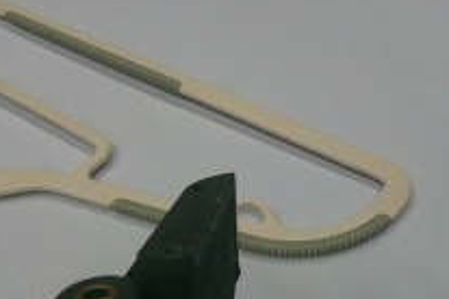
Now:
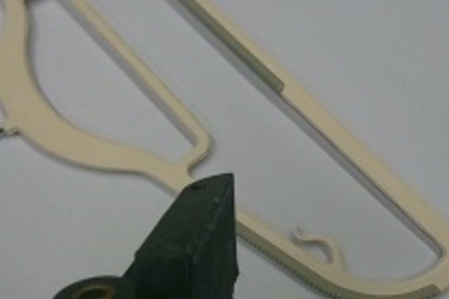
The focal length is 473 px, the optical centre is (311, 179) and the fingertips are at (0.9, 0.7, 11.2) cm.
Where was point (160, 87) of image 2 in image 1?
[50, 114]
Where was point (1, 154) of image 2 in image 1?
out of view
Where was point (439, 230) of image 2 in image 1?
[374, 165]
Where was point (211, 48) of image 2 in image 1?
[101, 74]
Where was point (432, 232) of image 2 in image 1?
[368, 170]
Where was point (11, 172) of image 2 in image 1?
out of view
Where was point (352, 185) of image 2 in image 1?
[271, 150]
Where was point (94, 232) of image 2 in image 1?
out of view
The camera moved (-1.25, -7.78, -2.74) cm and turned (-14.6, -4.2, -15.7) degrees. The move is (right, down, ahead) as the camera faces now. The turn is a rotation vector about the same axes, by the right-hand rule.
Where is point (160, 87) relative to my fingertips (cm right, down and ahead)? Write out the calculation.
Same point in image 1: (50, 114)
Lens distortion: small
With the camera's turn undone = (50, 114) rotated by (14.6, 4.2, 15.7) degrees = (118, -80)
Parallax in y = -80 − 87 = -167 px
Pixels from centre = -80 − 179 = -259 px
Depth = (focal length × move down − pixels from centre × move ahead) / parallax = (473 × (-7.78) − (-259) × (-2.74)) / (-167) = (-3679.94 − 709.66) / (-167) = -4389.6 / (-167) = 26.3 cm
Right of the camera = (x − centre x) × depth / focal length = (160 − 311) × 26.3 / 473 = -8.4 cm
Down from the camera = (y − centre y) × depth / focal length = (87 − 179) × 26.3 / 473 = -5.1 cm
Offset = (right, down, depth) − fingertips = (-8.4, -5.1, 26.3) − (0.9, 0.7, 11.2) = (-9.3, -5.8, 15.1) cm
Is that point where the fingertips would close? no
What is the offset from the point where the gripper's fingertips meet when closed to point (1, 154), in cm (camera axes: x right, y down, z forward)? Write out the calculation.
Same point in image 1: out of view, so can't triangulate
Depth ≈ 23.6 cm
Right of the camera = (x − centre x) × depth / focal length = (1 − 311) × 23.6 / 473 = -15.5 cm
Down from the camera = (y − centre y) × depth / focal length = (154 − 179) × 23.6 / 473 = -1.2 cm
Offset = (right, down, depth) − fingertips = (-15.5, -1.2, 23.6) − (0.9, 0.7, 11.2) = (-16.4, -1.9, 12.4) cm
Is that point where the fingertips would close? no
